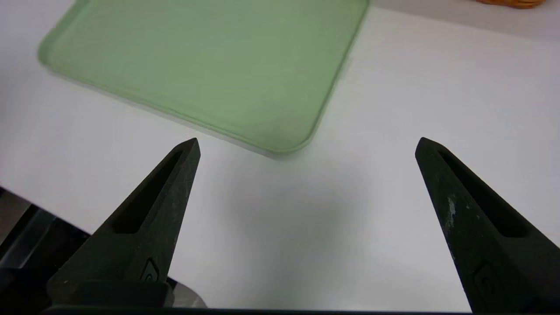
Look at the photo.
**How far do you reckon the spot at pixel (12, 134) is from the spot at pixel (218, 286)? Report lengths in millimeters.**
308 mm or so.

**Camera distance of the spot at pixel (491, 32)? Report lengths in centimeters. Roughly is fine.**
The depth is 31 cm.

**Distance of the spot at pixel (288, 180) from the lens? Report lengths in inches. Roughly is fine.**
Its depth is about 11 in.

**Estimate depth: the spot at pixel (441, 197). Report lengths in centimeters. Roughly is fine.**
I'd estimate 10 cm.

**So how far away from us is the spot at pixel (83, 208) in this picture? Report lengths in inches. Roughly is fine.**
The spot at pixel (83, 208) sits about 11 in away.

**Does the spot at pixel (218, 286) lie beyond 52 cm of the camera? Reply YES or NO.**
NO.

